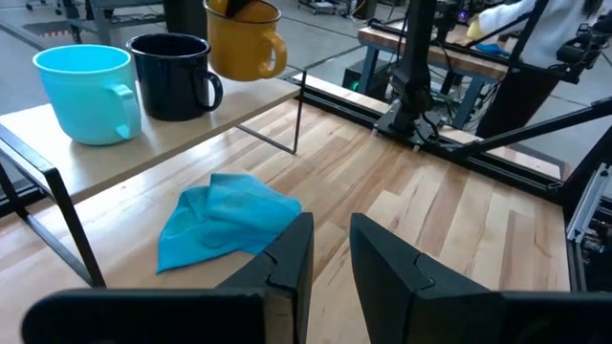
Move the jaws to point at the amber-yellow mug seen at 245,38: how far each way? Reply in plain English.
For the TCP to aim directly at the amber-yellow mug seen at 245,38, the required in-plane correction is 99 millimeters left and 87 millimeters up.
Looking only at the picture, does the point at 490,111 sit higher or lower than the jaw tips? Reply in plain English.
In the picture, the point at 490,111 appears higher than the jaw tips.
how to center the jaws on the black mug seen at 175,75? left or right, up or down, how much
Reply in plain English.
In the plane perpendicular to the gripper's axis, the tool must move to align with the black mug seen at 175,75 by 173 millimeters left and 40 millimeters up.
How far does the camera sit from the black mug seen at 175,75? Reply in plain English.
The depth of the black mug seen at 175,75 is 376 millimeters.
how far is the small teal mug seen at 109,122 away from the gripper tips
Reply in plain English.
The small teal mug seen at 109,122 lies roughly 322 millimeters from the fingertips.
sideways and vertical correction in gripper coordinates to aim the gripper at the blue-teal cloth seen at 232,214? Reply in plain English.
The in-plane displacement from the gripper axis to the blue-teal cloth seen at 232,214 amounts to 116 millimeters left and 144 millimeters down.
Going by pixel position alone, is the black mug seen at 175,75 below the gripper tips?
No.
